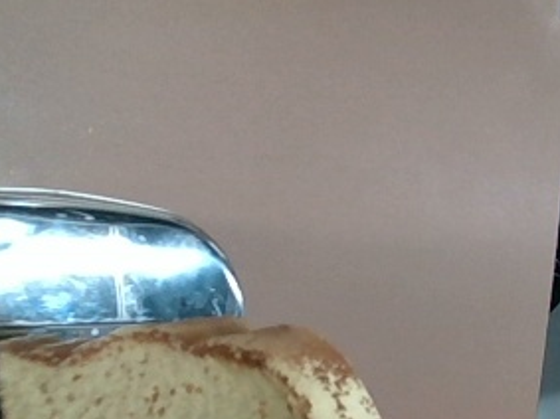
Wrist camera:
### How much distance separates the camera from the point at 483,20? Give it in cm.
Close to 66.6 centimetres.

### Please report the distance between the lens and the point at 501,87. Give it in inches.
It's 26.9 inches away.

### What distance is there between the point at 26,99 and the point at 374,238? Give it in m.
I'd say 0.269 metres.

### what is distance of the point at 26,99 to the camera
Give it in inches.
17.4 inches from the camera.

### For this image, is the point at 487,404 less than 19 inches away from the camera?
No.

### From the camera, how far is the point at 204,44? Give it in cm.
Somewhere near 50.5 centimetres.

